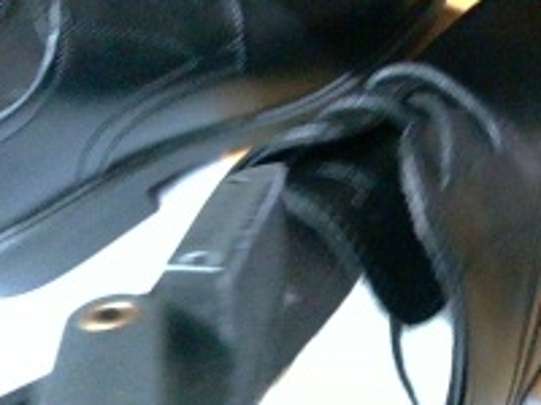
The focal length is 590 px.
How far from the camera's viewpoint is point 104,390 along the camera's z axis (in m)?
0.058

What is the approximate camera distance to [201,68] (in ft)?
0.820

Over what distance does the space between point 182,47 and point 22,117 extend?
0.065 metres

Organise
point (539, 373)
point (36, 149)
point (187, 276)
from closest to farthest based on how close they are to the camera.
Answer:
1. point (187, 276)
2. point (539, 373)
3. point (36, 149)

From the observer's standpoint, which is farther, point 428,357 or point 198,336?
point 428,357

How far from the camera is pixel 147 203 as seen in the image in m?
0.289

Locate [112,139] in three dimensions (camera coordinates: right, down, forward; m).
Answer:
(-0.064, -0.027, 0.254)

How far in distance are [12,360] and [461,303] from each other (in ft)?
0.711

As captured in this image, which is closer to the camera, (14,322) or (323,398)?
(323,398)

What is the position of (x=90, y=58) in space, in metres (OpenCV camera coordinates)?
(-0.067, -0.055, 0.234)

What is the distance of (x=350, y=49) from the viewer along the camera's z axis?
0.272 metres

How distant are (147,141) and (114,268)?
0.205ft

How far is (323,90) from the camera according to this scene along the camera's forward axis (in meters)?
0.275

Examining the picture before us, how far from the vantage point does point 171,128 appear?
0.261 m

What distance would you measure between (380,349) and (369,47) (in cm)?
14.2

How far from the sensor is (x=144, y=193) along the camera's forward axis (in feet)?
0.924

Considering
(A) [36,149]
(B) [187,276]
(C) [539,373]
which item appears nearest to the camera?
(B) [187,276]

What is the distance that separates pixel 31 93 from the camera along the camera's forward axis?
0.233m

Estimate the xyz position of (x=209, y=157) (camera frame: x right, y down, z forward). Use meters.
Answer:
(-0.027, -0.021, 0.284)

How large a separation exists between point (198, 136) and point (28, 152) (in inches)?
2.64

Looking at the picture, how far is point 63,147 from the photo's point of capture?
0.816 feet

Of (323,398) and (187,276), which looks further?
(323,398)

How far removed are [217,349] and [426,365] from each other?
16.1 centimetres
